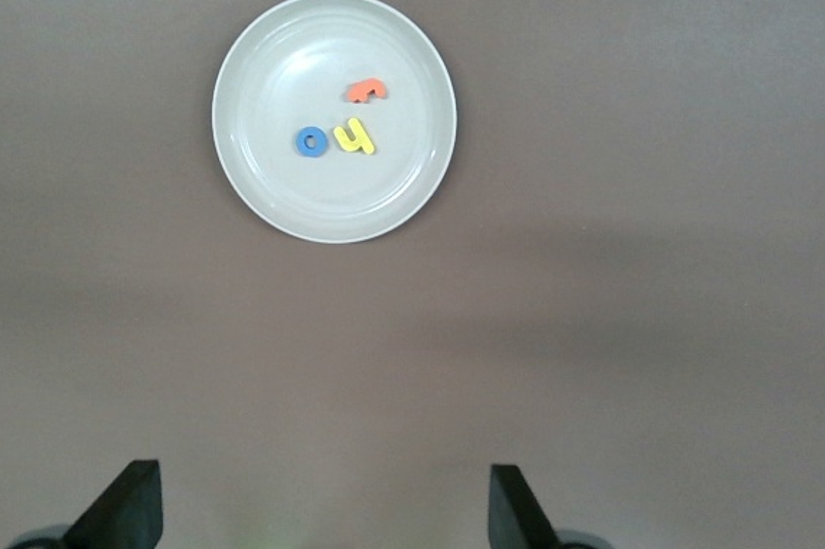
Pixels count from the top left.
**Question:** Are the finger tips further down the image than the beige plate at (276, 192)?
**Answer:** Yes.

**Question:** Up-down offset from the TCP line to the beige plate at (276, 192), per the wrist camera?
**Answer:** The beige plate at (276, 192) is 9.2 cm up.

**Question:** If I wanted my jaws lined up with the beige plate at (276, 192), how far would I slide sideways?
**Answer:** Around 6.5 cm left.

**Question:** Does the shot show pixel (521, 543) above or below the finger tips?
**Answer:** In the shot, pixel (521, 543) is below the finger tips.

